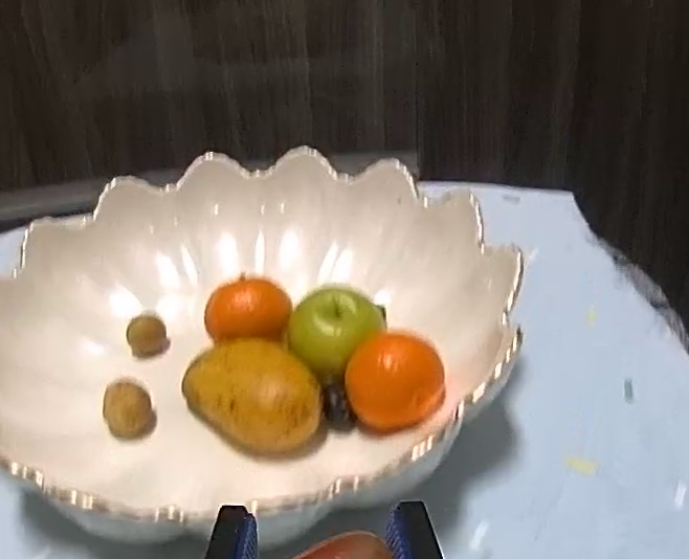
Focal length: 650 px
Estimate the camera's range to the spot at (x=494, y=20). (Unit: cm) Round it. That's 64 centimetres.
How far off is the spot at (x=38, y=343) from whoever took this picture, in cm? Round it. That's 33 centimetres.
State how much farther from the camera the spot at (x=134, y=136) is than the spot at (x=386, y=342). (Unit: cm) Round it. Estimated 40 centimetres.
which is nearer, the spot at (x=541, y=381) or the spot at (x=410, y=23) The spot at (x=541, y=381) is closer to the camera.
